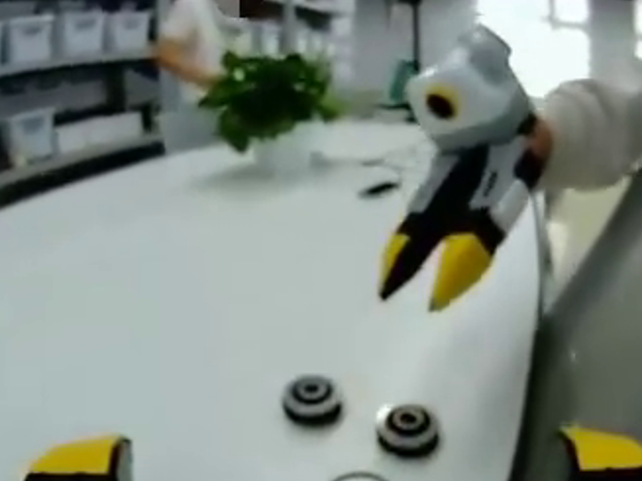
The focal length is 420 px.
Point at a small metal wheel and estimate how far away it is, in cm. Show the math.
Position in the image: (313, 401)
Edges: (283, 400), (340, 400)
Span in the image = 340 - 283 = 57 px
Actual span ≈ 4.0 cm
Distance from the camera = focal length · actual span / span in the image = 420 · 4.0 / 57 = 29.5 cm
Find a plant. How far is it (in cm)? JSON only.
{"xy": [266, 97], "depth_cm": 87.8}
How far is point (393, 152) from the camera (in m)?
1.26
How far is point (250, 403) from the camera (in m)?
0.30
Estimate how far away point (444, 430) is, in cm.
27.0
